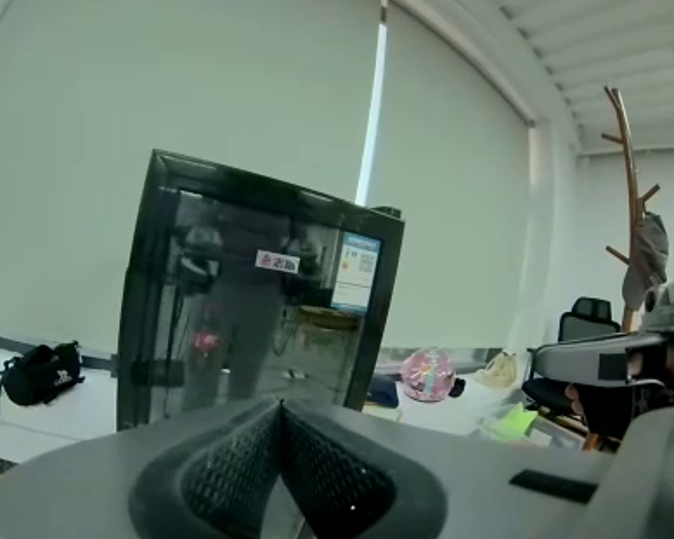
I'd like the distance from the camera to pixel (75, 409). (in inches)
18.7 in
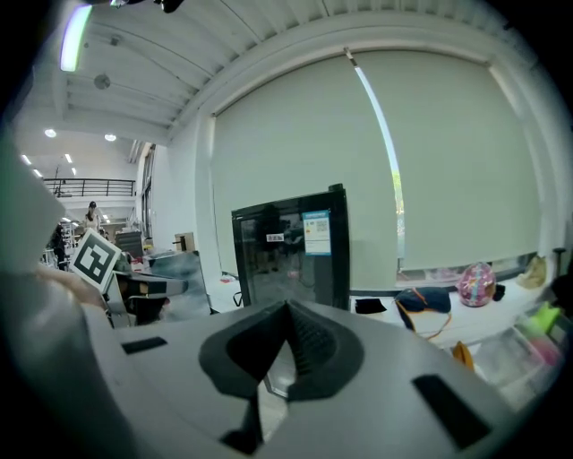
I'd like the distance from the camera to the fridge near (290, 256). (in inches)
14.5 in
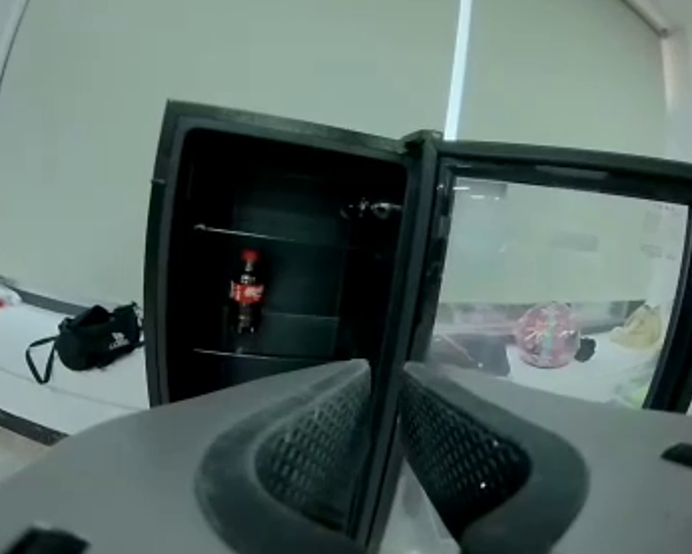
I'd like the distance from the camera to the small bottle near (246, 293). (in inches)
22.3 in
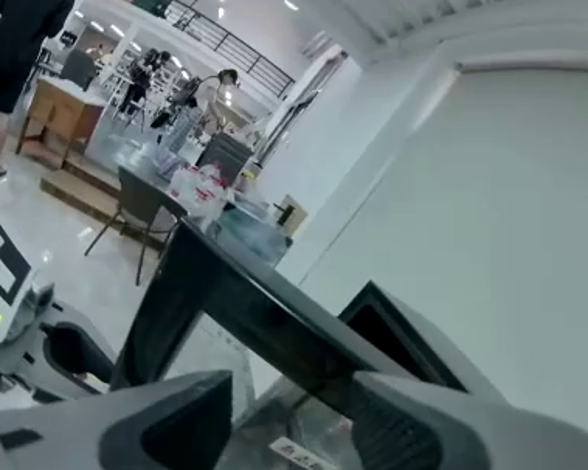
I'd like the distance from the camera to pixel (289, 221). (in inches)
68.0 in
